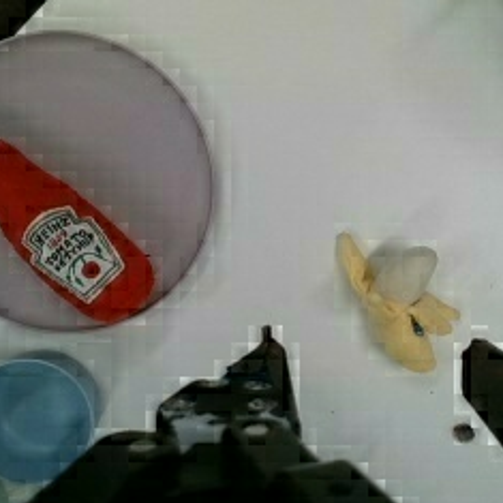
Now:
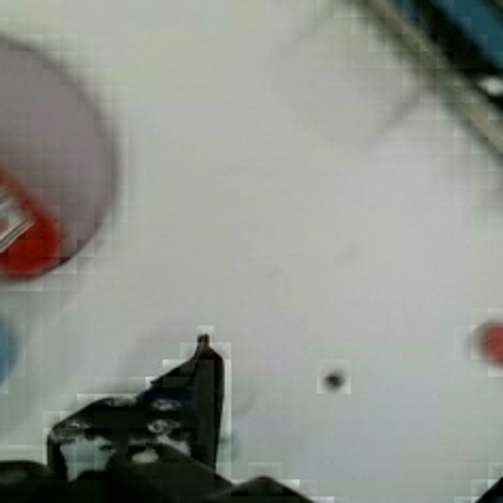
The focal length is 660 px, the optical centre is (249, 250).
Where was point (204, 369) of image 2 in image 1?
on the gripper
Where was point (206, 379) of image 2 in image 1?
on the gripper
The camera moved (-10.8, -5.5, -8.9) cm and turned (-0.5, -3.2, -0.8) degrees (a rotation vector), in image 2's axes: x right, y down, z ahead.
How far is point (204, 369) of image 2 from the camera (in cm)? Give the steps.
In image 1: it moves with the camera, so can't triangulate
Depth by eye ≈ 14.2 cm
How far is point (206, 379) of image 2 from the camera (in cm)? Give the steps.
In image 1: it moves with the camera, so can't triangulate
Depth by eye ≈ 13.7 cm
